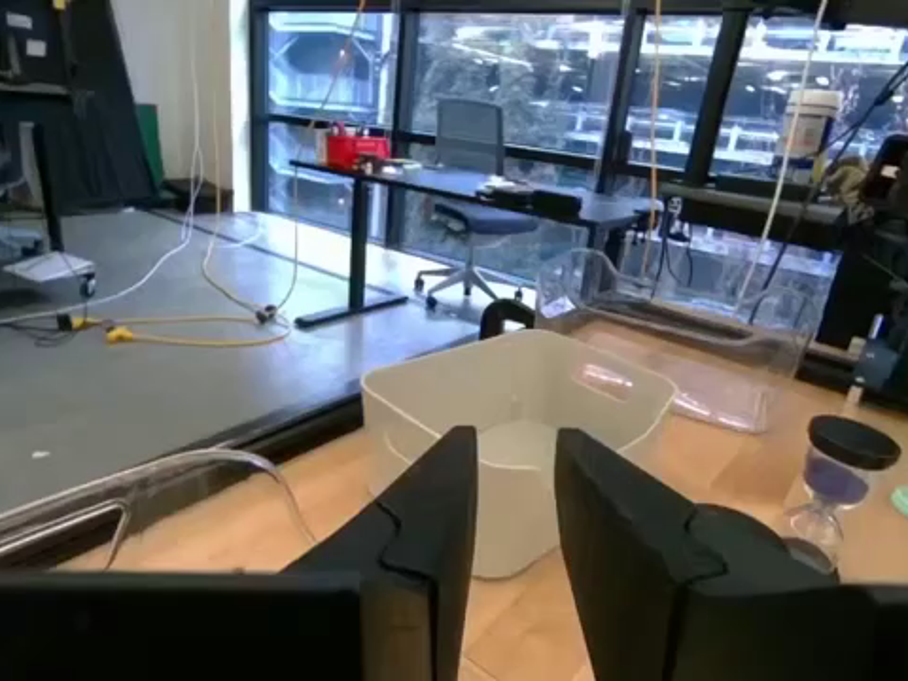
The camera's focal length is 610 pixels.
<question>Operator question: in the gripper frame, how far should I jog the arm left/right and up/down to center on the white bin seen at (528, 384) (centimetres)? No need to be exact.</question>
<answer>Right by 5 centimetres; down by 15 centimetres</answer>
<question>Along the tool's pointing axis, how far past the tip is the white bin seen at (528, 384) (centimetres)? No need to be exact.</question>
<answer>38 centimetres</answer>
